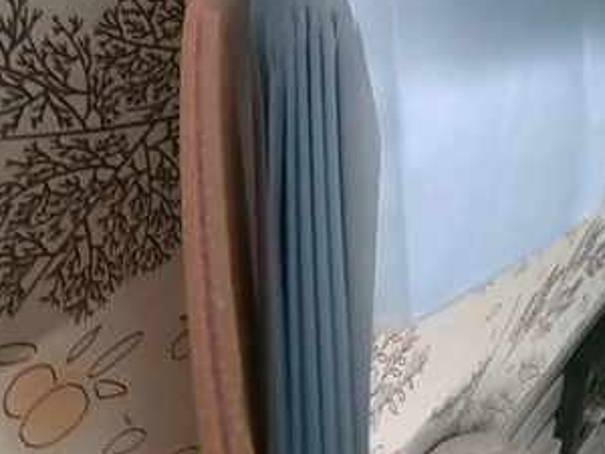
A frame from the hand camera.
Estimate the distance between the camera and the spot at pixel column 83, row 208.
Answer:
10 centimetres.
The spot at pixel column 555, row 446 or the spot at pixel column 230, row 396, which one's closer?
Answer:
The spot at pixel column 230, row 396.
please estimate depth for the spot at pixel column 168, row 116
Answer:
11 centimetres.
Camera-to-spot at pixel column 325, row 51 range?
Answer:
7 centimetres.
